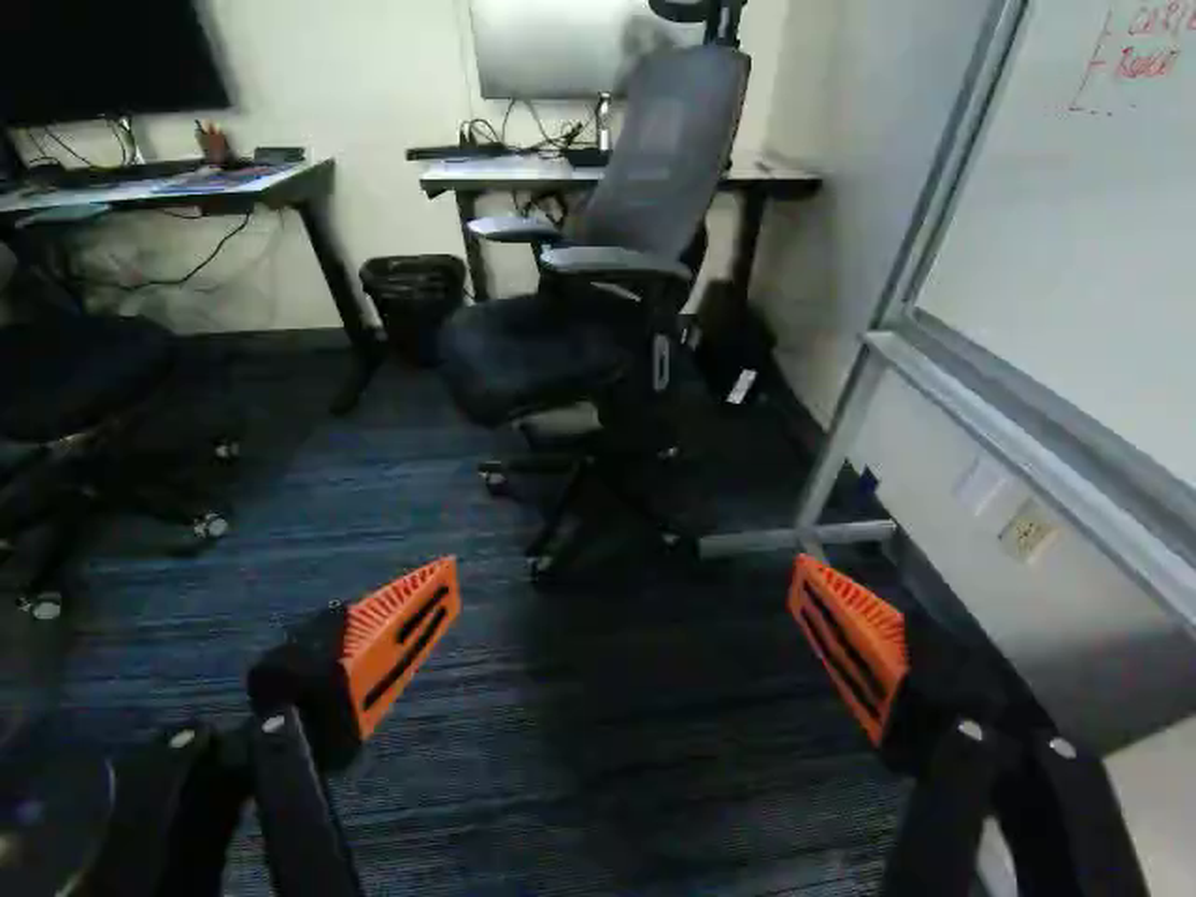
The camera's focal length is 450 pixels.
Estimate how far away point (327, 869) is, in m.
0.07
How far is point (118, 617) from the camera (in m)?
1.04
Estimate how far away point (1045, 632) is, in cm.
82.1
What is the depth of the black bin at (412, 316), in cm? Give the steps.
Real span ≈ 41.3 cm
Edges: (412, 256), (412, 361)
Span in pixels = 361 - 256 = 105 px
Depth = focal length · real span / span in pixels = 450 · 41.3 / 105 = 177.0 cm
